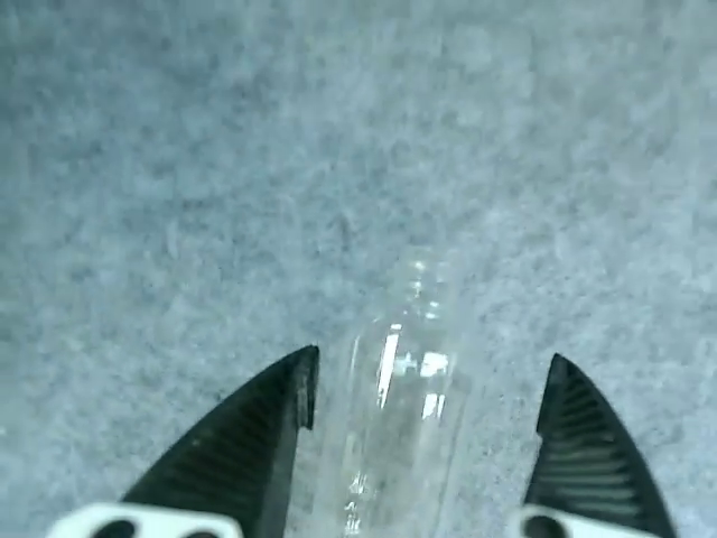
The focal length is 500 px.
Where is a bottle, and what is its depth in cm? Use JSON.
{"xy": [394, 414], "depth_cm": 17.0}
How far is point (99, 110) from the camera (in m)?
0.14
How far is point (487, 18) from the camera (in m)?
0.14
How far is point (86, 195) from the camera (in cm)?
14.6
